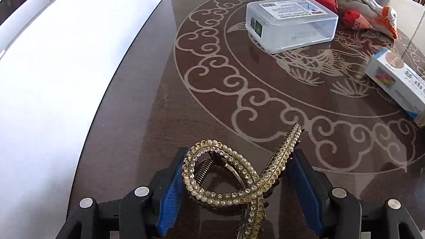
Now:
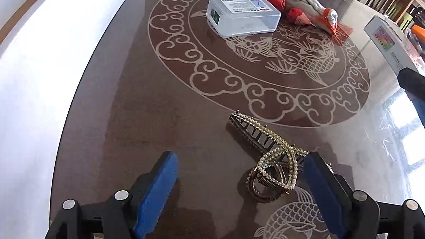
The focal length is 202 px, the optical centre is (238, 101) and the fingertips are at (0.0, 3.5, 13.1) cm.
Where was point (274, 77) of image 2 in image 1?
[344, 105]
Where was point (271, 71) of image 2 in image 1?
[339, 96]
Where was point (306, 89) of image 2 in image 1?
[382, 115]
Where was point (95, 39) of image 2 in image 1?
[111, 71]
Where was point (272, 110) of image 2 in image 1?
[346, 154]
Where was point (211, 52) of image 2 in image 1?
[259, 77]
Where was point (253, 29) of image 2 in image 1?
[307, 39]
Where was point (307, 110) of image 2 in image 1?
[387, 146]
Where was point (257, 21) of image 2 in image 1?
[310, 28]
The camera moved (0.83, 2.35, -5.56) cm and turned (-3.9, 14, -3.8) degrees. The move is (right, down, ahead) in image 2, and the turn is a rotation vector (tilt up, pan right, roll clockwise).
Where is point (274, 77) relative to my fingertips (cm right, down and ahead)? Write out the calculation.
Match in image 1: (344, 105)
Lens distortion: too large to triangulate
Depth ≈ 22.5 cm
Right of the camera = (x - centre x) × depth / focal length = (274 - 238) × 22.5 / 202 = 4.0 cm
Down from the camera = (y - centre y) × depth / focal length = (77 - 101) × 22.5 / 202 = -2.7 cm
From the fingertips = (right, down, depth) - fingertips = (4.0, -2.7, 22.5) - (0.0, 3.5, 13.1) = (4.0, -6.2, 9.4) cm
Would closing now pinch that exact spot? no
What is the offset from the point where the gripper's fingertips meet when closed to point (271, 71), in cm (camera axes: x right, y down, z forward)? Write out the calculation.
Match in image 1: (339, 96)
Lens distortion: noticeable, but triangulation still works here
Without the rotation = (339, 96) rotated by (3.9, -14, 3.8) degrees = (284, 88)
Disparity in y = 88 - 71 = 17 px
Pixels from centre = 88 - 101 = -13 px
Depth = (focal length × move down - pixels from centre × move ahead) / disparity = (202 × 2.35 - (-13) × (-5.56)) / 17 = (474.7 - 72.28) / 17 = 402.42 / 17 = 23.7 cm
Right of the camera ≈ 4.0 cm
Down from the camera ≈ -3.6 cm
From the fingertips = (right, down, depth) - fingertips = (4.0, -3.6, 23.7) - (0.0, 3.5, 13.1) = (4.0, -7.1, 10.6) cm
Would closing now pinch that exact spot? no
